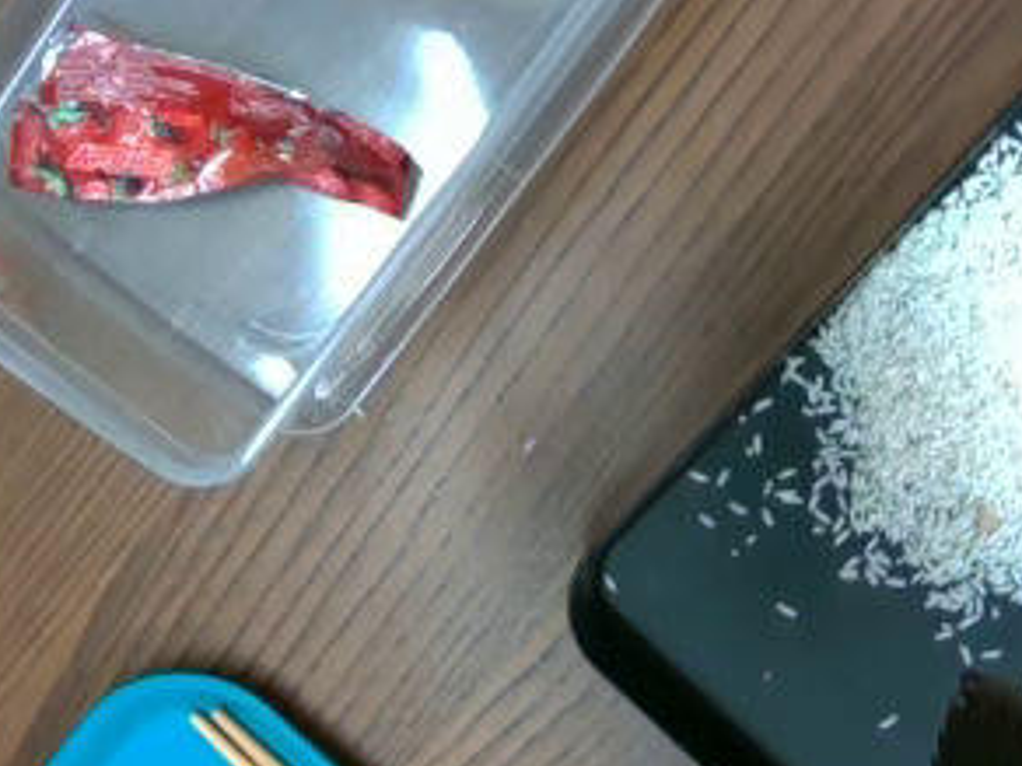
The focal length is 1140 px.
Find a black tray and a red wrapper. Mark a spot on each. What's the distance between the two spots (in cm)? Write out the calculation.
Black tray: at (680, 631), depth ≈ 36.8 cm
Red wrapper: at (152, 127), depth ≈ 37.6 cm
Offset across the image ≈ 23.9 cm
Depth offset = 37.6 - 36.8 = 0.8 cm
Straight-line distance = √(offset across the image² + depth offset²) = √(23.9² + 0.8²) = 23.9 cm
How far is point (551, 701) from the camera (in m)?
0.378
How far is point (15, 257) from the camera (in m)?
0.415
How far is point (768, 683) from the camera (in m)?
0.362
